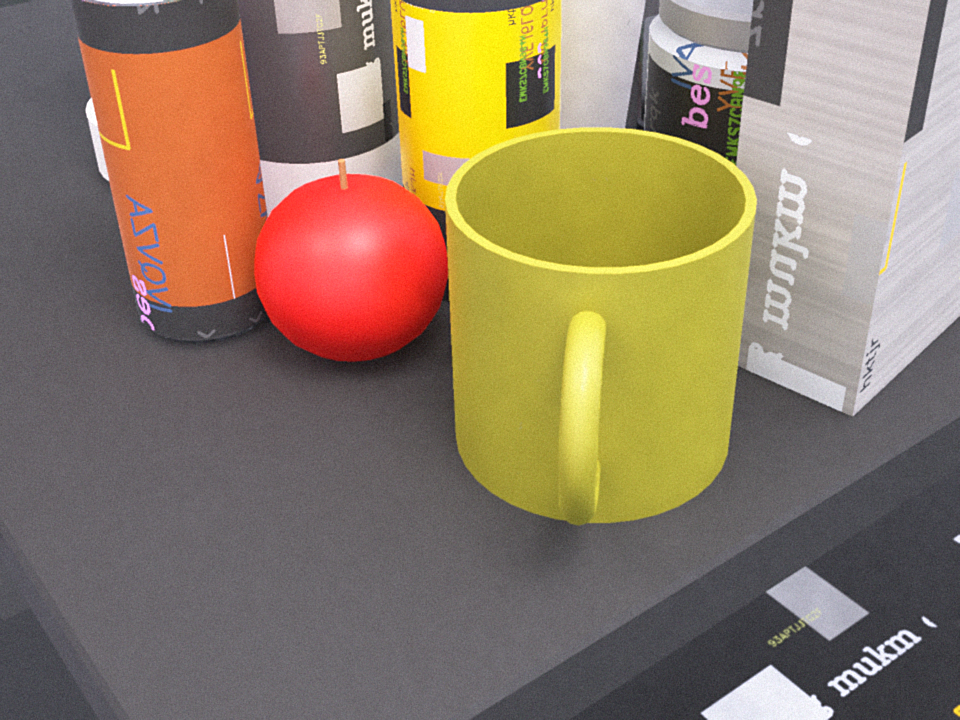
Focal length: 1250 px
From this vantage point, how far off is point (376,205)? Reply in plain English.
The estimated depth of point (376,205) from the camera is 16.5 inches.
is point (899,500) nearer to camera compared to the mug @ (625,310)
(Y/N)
N
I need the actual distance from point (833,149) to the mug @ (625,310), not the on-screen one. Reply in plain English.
In the real scene, point (833,149) and the mug @ (625,310) are separated by 3.7 inches, point to point.
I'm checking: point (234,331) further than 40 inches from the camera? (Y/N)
N
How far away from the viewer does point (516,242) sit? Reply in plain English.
The distance between the camera and point (516,242) comes out to 16.3 inches.
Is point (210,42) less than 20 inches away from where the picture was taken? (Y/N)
Y
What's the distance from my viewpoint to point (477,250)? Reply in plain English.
In this image, the depth of point (477,250) is roughly 13.6 inches.
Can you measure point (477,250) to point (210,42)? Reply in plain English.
The distance from point (477,250) to point (210,42) is 5.0 inches.
